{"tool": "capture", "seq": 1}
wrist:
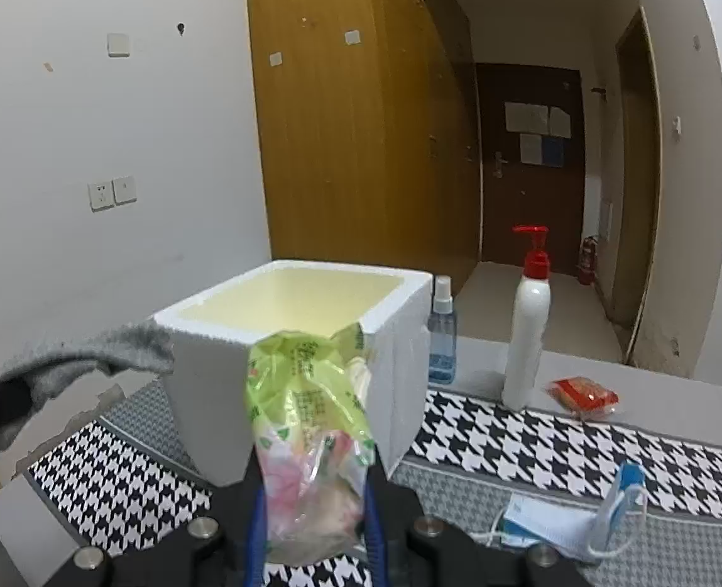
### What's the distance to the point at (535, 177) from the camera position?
Around 11.1 feet.

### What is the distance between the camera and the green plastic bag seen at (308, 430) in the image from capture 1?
Around 0.3 feet.

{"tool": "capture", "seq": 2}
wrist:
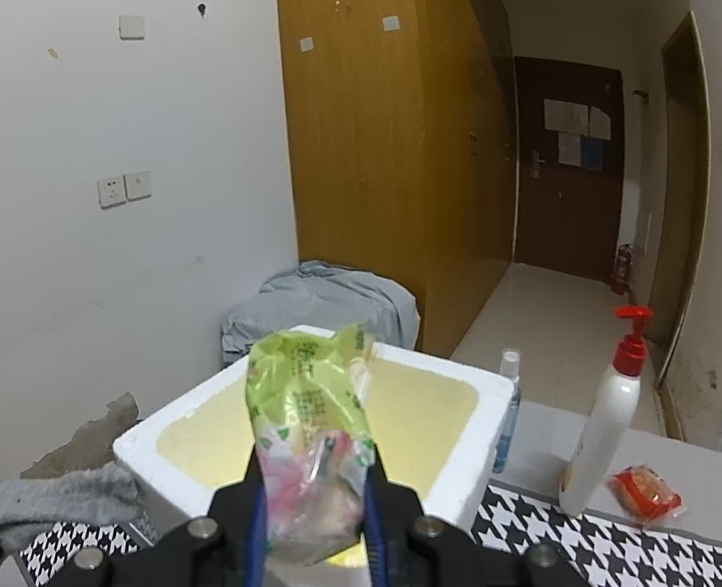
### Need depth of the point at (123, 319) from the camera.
Around 3.3 feet.

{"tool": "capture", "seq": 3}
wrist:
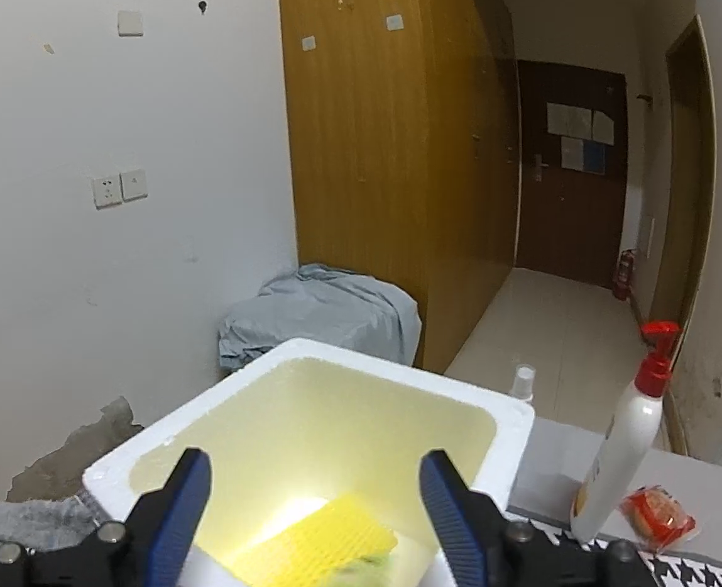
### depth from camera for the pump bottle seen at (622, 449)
Around 0.7 feet.

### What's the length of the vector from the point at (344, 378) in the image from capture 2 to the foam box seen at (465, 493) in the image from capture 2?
Around 0.3 feet.

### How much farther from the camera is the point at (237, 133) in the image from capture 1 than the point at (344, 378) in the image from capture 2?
4.5 feet.

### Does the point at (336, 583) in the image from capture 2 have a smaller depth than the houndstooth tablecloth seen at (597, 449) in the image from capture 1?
Yes.

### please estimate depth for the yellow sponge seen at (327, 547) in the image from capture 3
Around 0.7 feet.

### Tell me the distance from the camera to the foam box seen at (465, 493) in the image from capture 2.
Around 0.5 feet.

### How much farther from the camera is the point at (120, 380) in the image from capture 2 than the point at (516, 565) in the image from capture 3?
3.1 feet.

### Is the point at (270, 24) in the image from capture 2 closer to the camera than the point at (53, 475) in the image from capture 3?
No.

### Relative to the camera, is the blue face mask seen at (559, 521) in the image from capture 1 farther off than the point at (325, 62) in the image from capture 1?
No.

